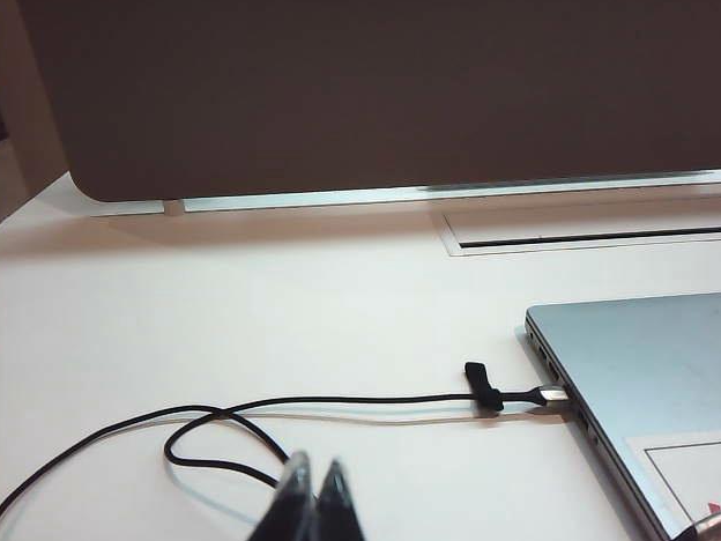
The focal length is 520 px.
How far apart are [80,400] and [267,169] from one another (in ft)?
1.09

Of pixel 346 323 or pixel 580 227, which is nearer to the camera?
pixel 346 323

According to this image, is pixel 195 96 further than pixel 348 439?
Yes

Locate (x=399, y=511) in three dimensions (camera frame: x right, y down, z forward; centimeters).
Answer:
(2.0, 12.1, 26.5)

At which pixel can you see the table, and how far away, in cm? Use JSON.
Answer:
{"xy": [279, 306], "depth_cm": 44.2}

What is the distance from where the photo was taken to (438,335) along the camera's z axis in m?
0.40

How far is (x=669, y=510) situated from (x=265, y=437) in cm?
20.9

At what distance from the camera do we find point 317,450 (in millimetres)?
302

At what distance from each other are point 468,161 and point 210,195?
30.4 centimetres

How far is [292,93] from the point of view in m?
0.56

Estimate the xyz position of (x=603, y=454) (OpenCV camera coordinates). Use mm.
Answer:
(129, 98, 279)

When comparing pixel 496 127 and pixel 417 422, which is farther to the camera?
pixel 496 127

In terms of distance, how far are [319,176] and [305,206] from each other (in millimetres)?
48

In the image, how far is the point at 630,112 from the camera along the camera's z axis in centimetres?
59.2

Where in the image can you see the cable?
[336, 400]

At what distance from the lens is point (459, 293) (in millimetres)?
449

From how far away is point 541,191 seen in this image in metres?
0.66

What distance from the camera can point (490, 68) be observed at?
557mm

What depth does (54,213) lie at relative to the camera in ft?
2.15
